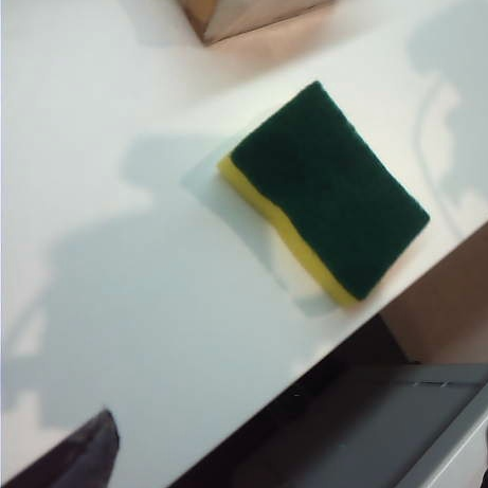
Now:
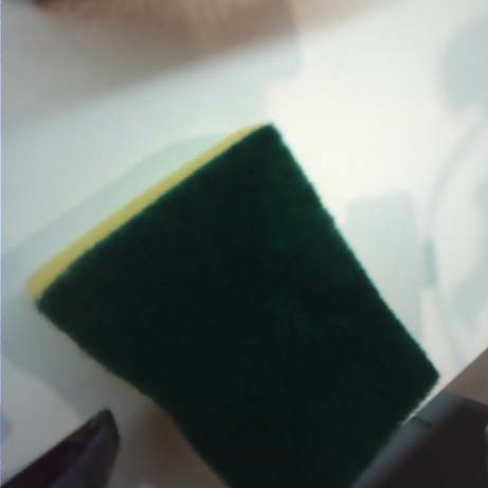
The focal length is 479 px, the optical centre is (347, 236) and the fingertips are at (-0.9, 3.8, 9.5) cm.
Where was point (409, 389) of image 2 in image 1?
[413, 223]
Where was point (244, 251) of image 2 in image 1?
[311, 139]
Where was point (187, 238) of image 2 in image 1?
[286, 133]
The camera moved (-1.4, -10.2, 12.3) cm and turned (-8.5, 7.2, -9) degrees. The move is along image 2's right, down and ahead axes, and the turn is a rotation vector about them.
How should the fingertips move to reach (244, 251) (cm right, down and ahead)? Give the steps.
Match in image 1: (311, 139)
Lens distortion: small
Corrected for the turn = (311, 139) rotated by (8.5, -7.2, 9) degrees = (269, 50)
Disparity in y = 50 - 251 = -201 px
Pixels from centre = 50 - 236 = -186 px
Depth = (focal length · move down - pixels from centre · move ahead) / disparity = (479 · (-10.2) - (-186) · 12.3) / (-201) = (-4885.8 - (-2287.8)) / (-201) = -2598 / (-201) = 12.9 cm
Right of the camera = (x - centre x) · depth / focal length = (244 - 347) · 12.9 / 479 = -2.8 cm
Down from the camera = (y - centre y) · depth / focal length = (251 - 236) · 12.9 / 479 = 0.4 cm
From the fingertips = (right, down, depth) - fingertips = (-2.8, 0.4, 12.9) - (-0.9, 3.8, 9.5) = (-1.9, -3.4, 3.4) cm
Would closing now pinch that exact spot? no
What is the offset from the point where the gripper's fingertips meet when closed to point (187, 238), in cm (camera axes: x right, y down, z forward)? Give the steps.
Match in image 1: (286, 133)
Lens distortion: small
Corrected for the turn = (286, 133) rotated by (8.5, -7.2, 9) degrees = (243, 38)
Disparity in y = 38 - 238 = -200 px
Pixels from centre = 38 - 236 = -198 px
Depth = (focal length · move down - pixels from centre · move ahead) / disparity = (479 · (-10.2) - (-198) · 12.3) / (-200) = (-4885.8 - (-2435.4)) / (-200) = -2450.4 / (-200) = 12.3 cm
Right of the camera = (x - centre x) · depth / focal length = (187 - 347) · 12.3 / 479 = -4.1 cm
Down from the camera = (y - centre y) · depth / focal length = (238 - 236) · 12.3 / 479 = 0.1 cm
From the fingertips = (right, down, depth) - fingertips = (-4.1, 0.1, 12.3) - (-0.9, 3.8, 9.5) = (-3.2, -3.7, 2.8) cm
Would closing now pinch that exact spot? no
